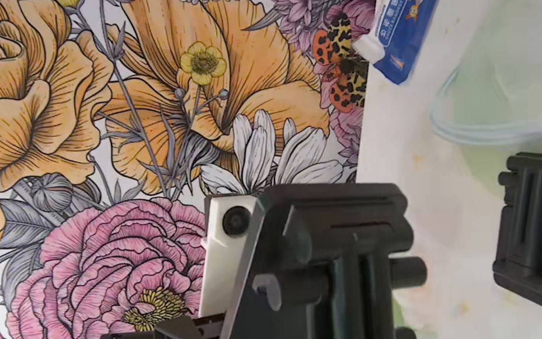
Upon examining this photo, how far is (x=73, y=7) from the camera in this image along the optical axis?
555 mm

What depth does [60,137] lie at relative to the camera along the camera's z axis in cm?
57.1

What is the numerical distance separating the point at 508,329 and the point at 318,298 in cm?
29.9

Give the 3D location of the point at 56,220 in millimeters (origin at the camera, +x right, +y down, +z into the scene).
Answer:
(-294, 66, 583)

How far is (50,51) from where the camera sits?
555mm

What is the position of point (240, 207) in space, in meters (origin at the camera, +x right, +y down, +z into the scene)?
(-0.019, 0.026, 0.282)

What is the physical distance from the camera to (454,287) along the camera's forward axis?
407 mm

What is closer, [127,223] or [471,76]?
[471,76]

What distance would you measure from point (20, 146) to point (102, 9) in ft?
0.667

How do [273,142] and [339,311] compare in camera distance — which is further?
[273,142]

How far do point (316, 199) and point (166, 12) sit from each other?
511 millimetres

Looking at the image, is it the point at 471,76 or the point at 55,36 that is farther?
the point at 55,36

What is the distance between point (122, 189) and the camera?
1.960ft

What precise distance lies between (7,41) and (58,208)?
0.693 feet

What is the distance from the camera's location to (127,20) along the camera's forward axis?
0.571m

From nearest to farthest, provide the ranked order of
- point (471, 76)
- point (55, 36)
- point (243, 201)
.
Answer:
point (243, 201) → point (471, 76) → point (55, 36)

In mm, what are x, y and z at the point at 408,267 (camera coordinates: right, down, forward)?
(58, 38, 157)

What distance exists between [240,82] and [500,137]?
386 mm

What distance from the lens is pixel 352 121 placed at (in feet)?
2.198

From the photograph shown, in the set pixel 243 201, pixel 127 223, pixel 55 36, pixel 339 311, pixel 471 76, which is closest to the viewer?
pixel 339 311

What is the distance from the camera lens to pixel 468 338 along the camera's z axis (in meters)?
0.384

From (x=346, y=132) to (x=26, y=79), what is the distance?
46.8 centimetres

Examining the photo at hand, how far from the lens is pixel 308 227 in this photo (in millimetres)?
138
